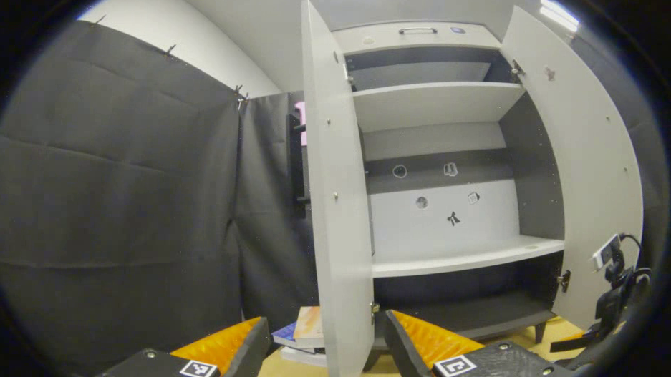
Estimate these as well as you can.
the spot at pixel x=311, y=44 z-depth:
24.8 cm
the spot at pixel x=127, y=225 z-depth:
52.6 cm
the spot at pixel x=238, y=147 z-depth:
124.0 cm
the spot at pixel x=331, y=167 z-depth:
23.2 cm
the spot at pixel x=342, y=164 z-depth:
28.6 cm
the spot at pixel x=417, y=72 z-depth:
64.7 cm
